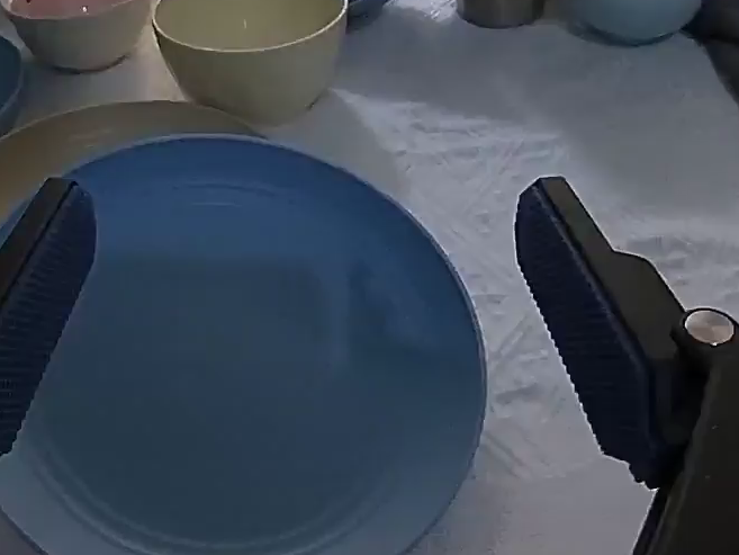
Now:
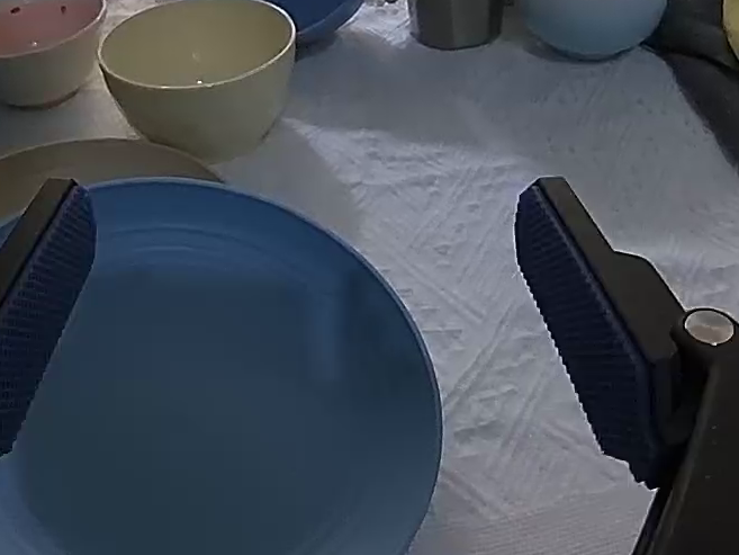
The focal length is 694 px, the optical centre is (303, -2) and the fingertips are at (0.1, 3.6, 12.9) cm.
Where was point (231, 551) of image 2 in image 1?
[271, 504]
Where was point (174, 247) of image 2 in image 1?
[227, 202]
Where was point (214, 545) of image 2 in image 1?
[254, 498]
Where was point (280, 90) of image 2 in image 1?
[329, 59]
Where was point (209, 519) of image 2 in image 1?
[251, 472]
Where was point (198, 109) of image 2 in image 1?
[249, 74]
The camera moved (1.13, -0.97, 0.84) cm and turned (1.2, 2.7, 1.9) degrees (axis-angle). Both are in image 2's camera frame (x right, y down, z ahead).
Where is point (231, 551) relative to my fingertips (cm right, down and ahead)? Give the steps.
Match in image 1: (271, 504)
Lens distortion: too large to triangulate
Depth ~ 17.8 cm
Right of the camera ~ -2.5 cm
Down from the camera ~ 18.6 cm
Offset = (right, down, depth) - fingertips = (-2.5, 18.6, 17.8) - (0.1, 3.6, 12.9) = (-2.6, 15.0, 4.9) cm
Between the fingers? no
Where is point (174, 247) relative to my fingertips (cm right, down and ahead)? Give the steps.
Match in image 1: (227, 202)
Lens distortion: too large to triangulate
Depth ~ 26.8 cm
Right of the camera ~ -5.3 cm
Down from the camera ~ 10.2 cm
Offset = (right, down, depth) - fingertips = (-5.3, 10.2, 26.8) - (0.1, 3.6, 12.9) = (-5.4, 6.6, 13.9) cm
Between the fingers? no
